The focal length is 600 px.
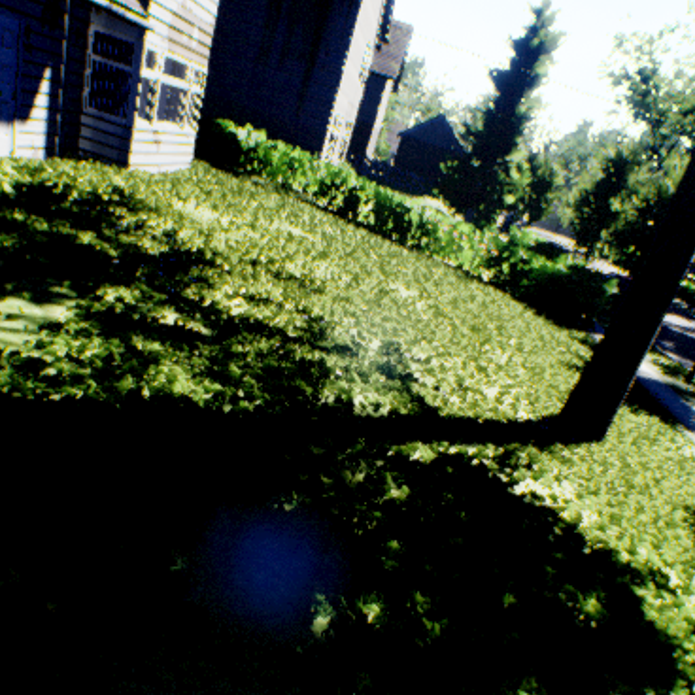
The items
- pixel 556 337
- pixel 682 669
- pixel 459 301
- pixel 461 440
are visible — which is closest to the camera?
pixel 682 669

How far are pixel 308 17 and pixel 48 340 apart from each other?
2283cm

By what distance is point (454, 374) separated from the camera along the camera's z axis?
33.0 ft

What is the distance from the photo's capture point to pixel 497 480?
6564 millimetres

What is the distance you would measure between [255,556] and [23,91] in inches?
429

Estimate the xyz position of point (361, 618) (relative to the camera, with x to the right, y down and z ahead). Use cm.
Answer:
(9, 170, 355)

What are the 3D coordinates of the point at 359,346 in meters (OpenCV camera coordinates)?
(0.17, 0.05, 8.87)

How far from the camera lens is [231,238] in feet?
40.0

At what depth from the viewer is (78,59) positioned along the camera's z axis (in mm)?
12961

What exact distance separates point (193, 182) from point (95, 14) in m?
4.21

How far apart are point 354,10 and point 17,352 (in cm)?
2320

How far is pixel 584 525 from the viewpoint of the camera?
6697mm

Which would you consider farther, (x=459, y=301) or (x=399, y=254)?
(x=399, y=254)

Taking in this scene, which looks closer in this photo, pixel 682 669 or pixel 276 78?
pixel 682 669

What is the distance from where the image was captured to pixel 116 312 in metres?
6.53

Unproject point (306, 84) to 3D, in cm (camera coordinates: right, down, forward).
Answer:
(-160, -991, 2528)

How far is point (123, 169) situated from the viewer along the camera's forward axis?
13814mm

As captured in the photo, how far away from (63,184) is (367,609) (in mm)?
9446

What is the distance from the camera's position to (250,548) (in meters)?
3.70

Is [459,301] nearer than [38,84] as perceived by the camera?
No

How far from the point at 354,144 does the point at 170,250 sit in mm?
45279

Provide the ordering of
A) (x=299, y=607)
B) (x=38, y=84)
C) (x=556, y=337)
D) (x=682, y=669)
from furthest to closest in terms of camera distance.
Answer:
(x=556, y=337) → (x=38, y=84) → (x=682, y=669) → (x=299, y=607)

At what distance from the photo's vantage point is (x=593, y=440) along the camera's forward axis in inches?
387
